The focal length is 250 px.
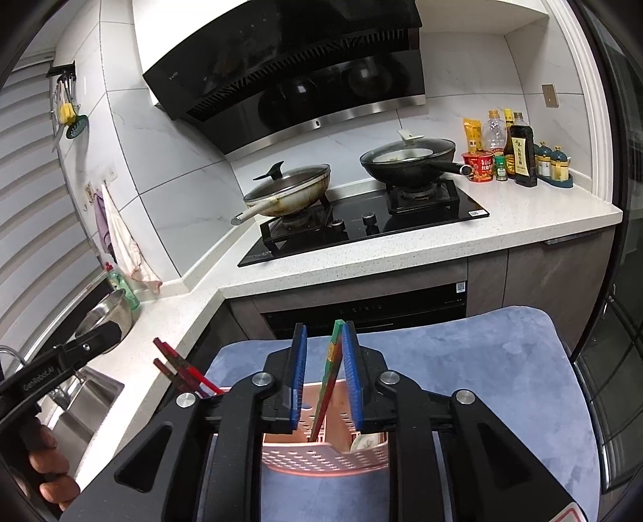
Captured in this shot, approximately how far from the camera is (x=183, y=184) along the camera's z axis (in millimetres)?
760

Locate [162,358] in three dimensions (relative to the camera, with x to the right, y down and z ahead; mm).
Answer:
(-373, 205, 465)

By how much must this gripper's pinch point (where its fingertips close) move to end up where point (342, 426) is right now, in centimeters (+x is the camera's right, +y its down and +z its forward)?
(2.2, 15.2, 12.9)

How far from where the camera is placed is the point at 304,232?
0.810 meters

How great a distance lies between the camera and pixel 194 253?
30.79 inches

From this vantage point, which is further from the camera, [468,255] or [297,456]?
[468,255]

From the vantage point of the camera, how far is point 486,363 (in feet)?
0.983

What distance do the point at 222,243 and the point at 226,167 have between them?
388 mm

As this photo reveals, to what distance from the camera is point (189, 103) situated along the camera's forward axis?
0.624 meters

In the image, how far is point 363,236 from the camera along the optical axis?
0.651 metres

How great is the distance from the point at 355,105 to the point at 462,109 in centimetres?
46.8

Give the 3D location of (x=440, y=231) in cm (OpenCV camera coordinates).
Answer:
(28.7, -9.4, 56.0)

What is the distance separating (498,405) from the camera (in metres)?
0.236

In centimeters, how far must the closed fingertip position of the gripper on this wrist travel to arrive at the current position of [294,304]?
56.3

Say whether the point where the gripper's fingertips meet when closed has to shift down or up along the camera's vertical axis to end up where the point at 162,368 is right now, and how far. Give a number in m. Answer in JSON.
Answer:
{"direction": "down", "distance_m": 0.062}

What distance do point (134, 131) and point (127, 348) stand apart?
0.677 m

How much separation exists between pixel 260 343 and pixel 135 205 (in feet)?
1.877

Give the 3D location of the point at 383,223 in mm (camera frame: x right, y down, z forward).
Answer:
(172, -132, 685)

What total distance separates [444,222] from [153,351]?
813mm

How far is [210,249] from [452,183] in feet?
2.830

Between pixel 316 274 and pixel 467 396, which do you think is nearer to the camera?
pixel 467 396

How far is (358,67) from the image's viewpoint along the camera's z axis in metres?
0.638

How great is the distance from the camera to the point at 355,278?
60.3cm

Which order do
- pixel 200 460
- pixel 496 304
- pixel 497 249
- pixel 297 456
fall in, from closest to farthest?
pixel 200 460
pixel 297 456
pixel 497 249
pixel 496 304

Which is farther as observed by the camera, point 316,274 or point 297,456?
point 316,274

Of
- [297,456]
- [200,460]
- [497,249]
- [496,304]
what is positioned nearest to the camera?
[200,460]

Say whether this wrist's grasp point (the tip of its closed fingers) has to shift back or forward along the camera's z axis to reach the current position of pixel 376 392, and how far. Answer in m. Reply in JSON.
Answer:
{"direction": "back", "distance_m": 0.053}
